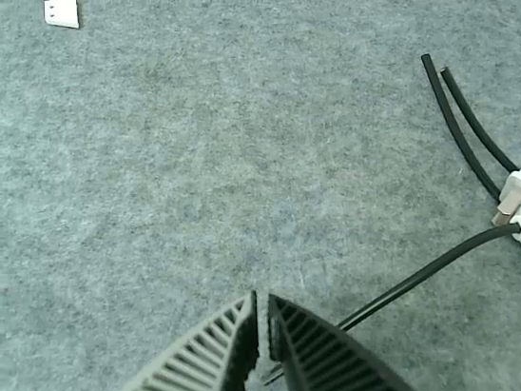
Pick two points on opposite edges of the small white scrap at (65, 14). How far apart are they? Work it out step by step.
Real size ≈ 2.1 cm
Edges: (45, 14), (77, 14)
Size in pixels = 77 - 45 = 32 px
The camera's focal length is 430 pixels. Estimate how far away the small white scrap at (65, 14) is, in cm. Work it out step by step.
Depth = focal length * real size / size in pixels = 430 * 2.1 / 32 = 28.2 cm
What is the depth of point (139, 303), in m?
0.193
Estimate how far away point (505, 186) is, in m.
0.204
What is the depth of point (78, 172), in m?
0.221
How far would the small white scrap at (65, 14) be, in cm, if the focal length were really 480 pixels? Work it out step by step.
Depth = focal length * real size / size in pixels = 480 * 2.1 / 32 = 31.5 cm
